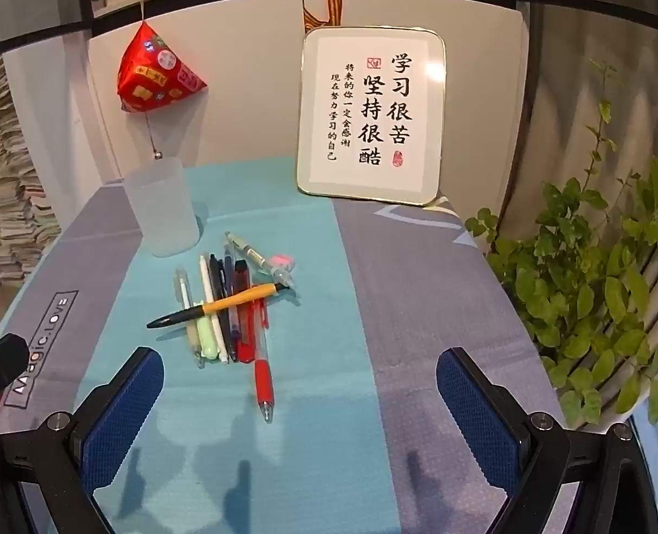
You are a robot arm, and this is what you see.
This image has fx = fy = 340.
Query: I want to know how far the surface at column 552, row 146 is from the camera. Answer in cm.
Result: 69.3 centimeters.
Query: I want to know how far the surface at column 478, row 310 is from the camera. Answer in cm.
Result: 28.9 centimeters.
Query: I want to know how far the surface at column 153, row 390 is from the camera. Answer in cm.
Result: 9.5 centimeters.
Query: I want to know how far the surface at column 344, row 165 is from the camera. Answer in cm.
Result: 42.5 centimeters.
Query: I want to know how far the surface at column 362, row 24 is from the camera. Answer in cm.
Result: 56.4 centimeters.
